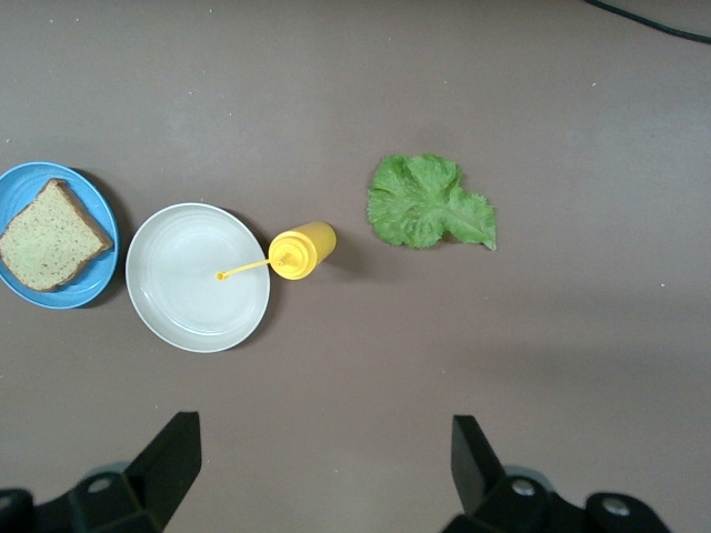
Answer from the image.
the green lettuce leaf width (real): 142 millimetres
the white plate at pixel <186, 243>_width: 191 millimetres
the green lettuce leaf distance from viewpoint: 514 millimetres
